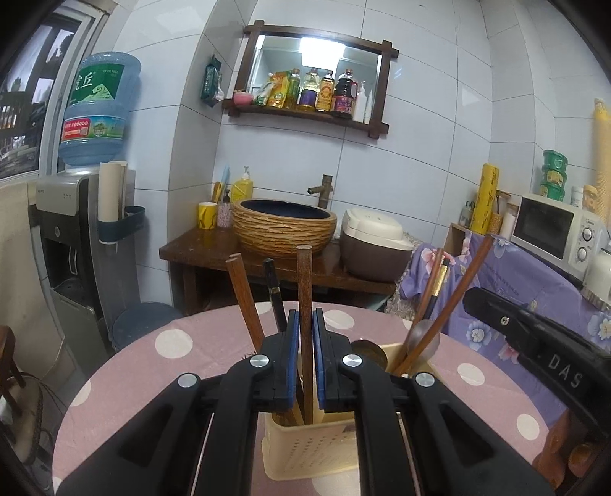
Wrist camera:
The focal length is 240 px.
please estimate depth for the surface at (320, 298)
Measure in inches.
33.0 inches.

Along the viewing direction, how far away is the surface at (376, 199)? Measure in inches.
42.5 inches.

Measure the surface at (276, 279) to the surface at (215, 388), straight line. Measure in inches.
3.8 inches.

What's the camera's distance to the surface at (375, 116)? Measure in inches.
35.6 inches.

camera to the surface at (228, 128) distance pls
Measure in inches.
37.1 inches.

